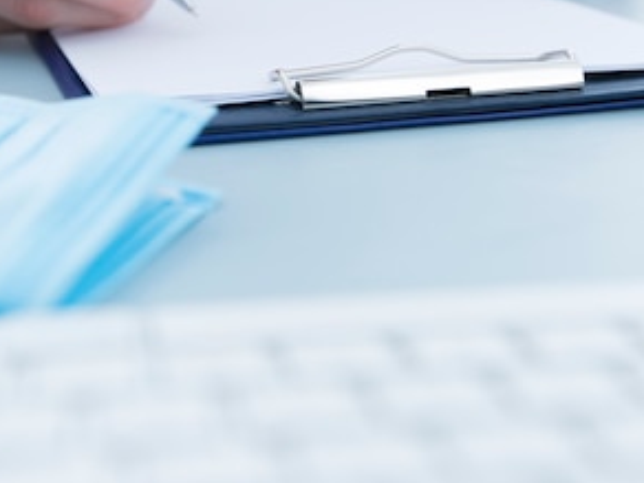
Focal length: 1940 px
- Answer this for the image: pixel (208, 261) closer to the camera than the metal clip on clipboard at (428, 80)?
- Yes
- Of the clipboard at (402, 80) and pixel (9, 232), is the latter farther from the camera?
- No
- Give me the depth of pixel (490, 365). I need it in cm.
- Approximately 45.6 cm
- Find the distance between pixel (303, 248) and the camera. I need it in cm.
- Approximately 54.3 cm
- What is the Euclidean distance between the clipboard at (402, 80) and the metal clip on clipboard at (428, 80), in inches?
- Approximately 0.4 in
